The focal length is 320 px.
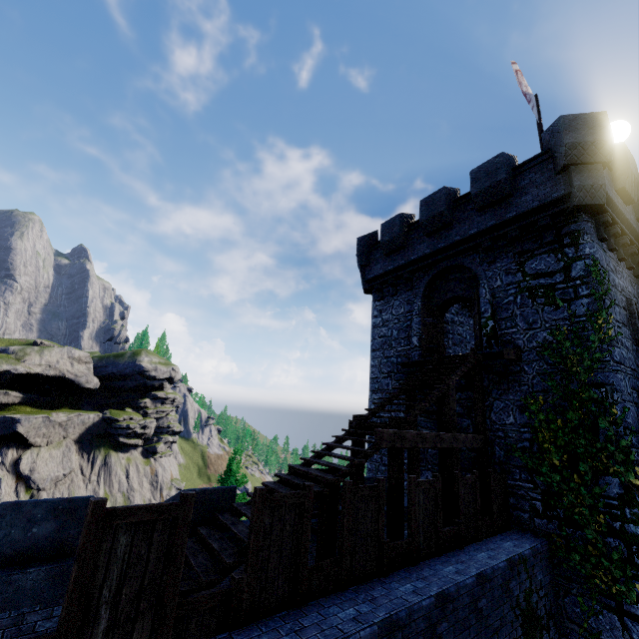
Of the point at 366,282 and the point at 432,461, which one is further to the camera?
the point at 366,282

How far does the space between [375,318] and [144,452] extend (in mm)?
84340

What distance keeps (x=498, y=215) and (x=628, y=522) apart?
10051 millimetres

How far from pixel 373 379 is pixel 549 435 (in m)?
7.93

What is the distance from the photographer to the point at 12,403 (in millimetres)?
58125

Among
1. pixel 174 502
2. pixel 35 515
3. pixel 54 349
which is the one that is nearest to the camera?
pixel 174 502

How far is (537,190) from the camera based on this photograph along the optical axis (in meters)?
11.2

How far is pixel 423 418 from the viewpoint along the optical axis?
13422mm

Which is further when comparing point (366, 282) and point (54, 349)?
point (54, 349)

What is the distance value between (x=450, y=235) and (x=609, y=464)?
9468 millimetres

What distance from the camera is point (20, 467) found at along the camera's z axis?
178ft

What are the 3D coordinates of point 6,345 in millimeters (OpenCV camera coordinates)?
(-60557, 5119, 61812)

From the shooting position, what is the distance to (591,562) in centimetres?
823

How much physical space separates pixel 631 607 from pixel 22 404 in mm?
82311

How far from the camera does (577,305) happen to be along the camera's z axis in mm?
9875

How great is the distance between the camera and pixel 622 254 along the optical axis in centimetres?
1148

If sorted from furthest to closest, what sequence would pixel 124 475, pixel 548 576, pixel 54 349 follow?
pixel 124 475 → pixel 54 349 → pixel 548 576

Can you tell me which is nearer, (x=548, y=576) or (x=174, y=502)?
(x=174, y=502)

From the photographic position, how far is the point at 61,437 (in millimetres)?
62031

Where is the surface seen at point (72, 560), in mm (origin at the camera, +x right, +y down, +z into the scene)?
(-4396, 4289, 5684)

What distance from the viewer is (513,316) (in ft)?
37.3

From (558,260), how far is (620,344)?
311cm

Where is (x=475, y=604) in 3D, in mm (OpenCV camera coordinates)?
(3064, 5590, 6266)
